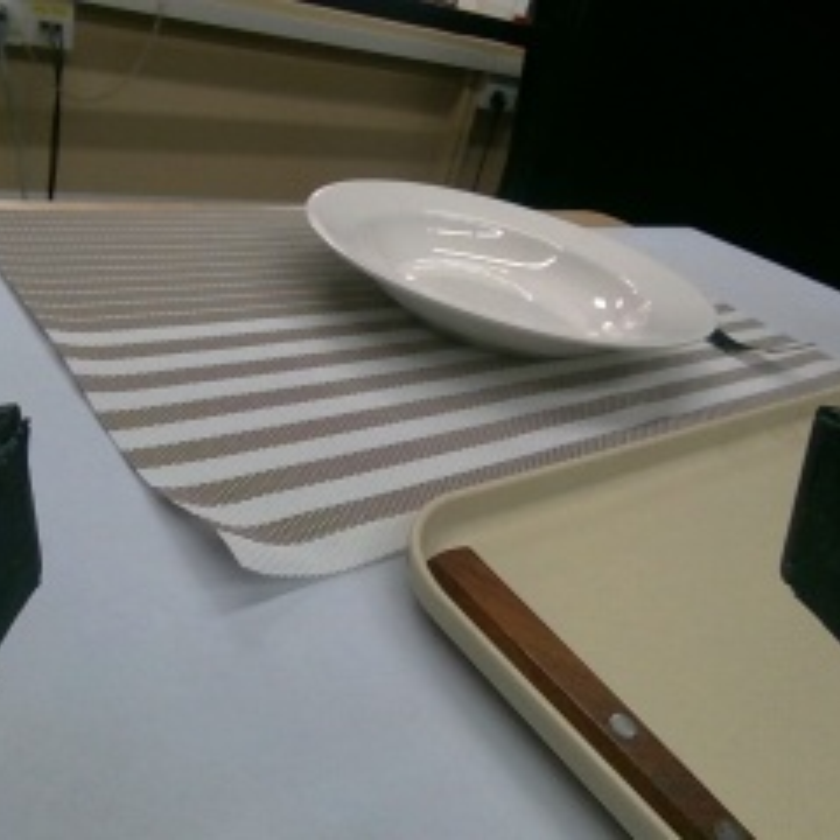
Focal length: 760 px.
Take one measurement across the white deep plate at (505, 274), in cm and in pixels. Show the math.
True size ≈ 19.0 cm
Edge pixels: (310, 218), (703, 336)
Apparent size = √((703 - 310)² + (336 - 218)²) = 410 px
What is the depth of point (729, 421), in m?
0.324
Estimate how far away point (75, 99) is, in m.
1.412
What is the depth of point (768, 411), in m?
0.344
